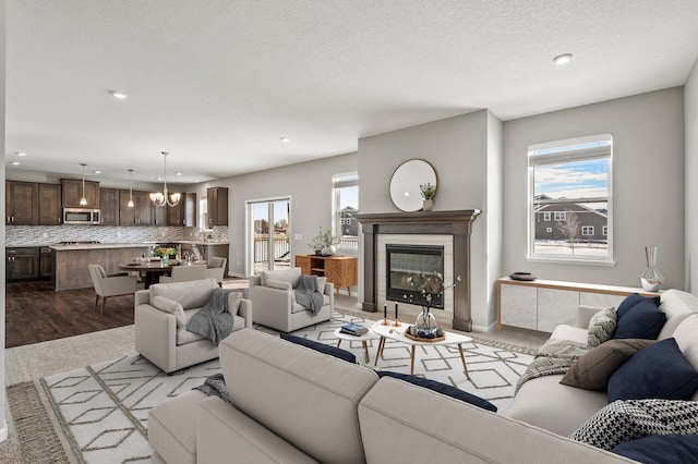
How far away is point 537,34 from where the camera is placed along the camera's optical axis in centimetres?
260

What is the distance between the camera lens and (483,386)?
283 cm

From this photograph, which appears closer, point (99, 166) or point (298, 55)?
point (298, 55)

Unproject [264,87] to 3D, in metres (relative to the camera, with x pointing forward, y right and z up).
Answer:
(3.60, -0.89, 1.51)

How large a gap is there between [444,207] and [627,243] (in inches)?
81.2

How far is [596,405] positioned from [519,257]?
3176 millimetres

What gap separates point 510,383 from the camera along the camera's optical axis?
9.38ft

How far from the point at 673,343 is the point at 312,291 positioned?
141 inches

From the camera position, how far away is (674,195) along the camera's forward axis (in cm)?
362

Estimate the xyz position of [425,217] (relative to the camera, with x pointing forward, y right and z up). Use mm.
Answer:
(4660, 1043, 200)

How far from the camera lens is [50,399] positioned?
260 cm

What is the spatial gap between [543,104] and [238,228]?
296 inches

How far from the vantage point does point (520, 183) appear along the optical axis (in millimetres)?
4586

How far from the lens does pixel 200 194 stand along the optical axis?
34.6 ft

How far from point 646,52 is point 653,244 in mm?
2018

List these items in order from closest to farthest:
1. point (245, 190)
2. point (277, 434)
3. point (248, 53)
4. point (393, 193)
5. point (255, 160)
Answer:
point (277, 434) → point (248, 53) → point (393, 193) → point (255, 160) → point (245, 190)

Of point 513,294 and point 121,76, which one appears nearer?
point 121,76

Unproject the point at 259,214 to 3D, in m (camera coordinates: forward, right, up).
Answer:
(8.74, -2.29, 0.46)

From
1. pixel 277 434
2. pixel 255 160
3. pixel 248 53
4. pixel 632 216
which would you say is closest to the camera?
pixel 277 434

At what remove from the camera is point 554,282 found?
13.5 feet

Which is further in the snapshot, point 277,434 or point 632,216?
point 632,216

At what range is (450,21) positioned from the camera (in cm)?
244

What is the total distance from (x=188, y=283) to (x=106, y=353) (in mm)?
1055
